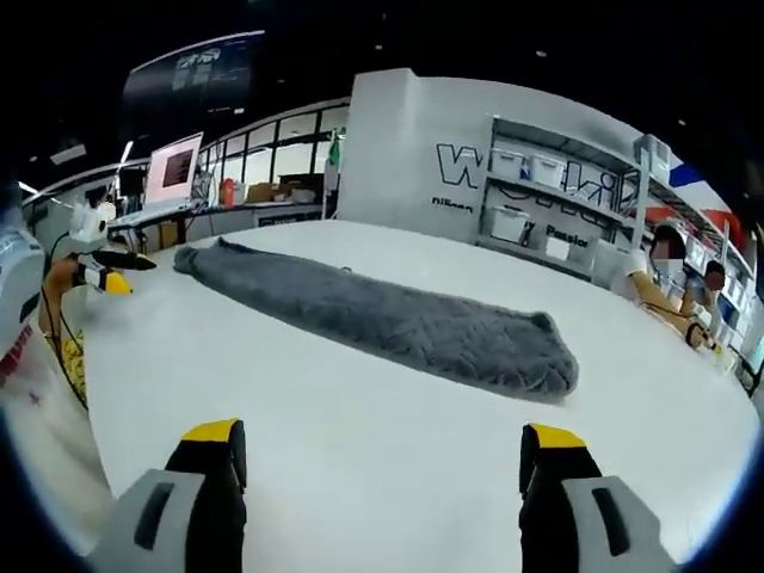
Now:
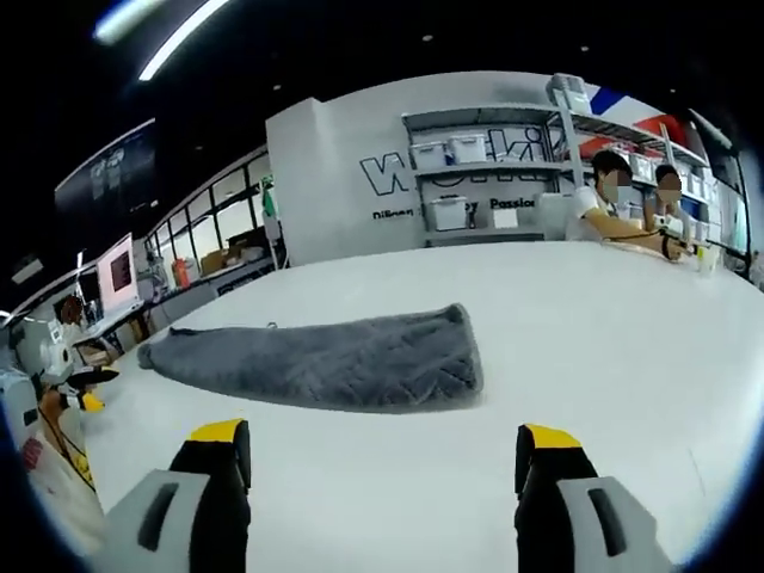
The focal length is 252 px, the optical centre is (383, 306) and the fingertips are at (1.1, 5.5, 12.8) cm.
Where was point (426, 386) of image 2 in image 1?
[536, 377]
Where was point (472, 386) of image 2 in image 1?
[568, 387]
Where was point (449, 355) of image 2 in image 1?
[548, 356]
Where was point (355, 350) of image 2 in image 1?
[464, 325]
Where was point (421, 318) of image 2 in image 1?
[513, 315]
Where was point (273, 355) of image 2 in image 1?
[363, 303]
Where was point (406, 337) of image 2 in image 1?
[507, 328]
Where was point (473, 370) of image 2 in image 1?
[572, 375]
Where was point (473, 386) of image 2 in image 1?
[569, 388]
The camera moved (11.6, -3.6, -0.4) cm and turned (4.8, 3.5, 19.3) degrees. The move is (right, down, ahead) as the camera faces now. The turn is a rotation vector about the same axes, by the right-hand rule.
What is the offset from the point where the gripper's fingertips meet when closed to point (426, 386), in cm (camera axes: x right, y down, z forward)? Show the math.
In image 1: (536, 377)
Lens distortion: too large to triangulate
Estimated depth ≈ 21.8 cm
Right of the camera ≈ 3.9 cm
Down from the camera ≈ 7.2 cm
From the fingertips = (right, down, depth) − fingertips = (3.9, 7.2, 21.8) − (1.1, 5.5, 12.8) = (2.8, 1.7, 9.0) cm
If I closed now, would that point be between the fingertips? no
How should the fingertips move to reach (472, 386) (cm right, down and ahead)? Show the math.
In image 1: (568, 387)
Lens distortion: too large to triangulate
Estimated depth ≈ 20.2 cm
Right of the camera ≈ 7.7 cm
Down from the camera ≈ 6.9 cm
From the fingertips = (right, down, depth) − fingertips = (7.7, 6.9, 20.2) − (1.1, 5.5, 12.8) = (6.6, 1.4, 7.4) cm
If I closed now, would that point be between the fingertips? no
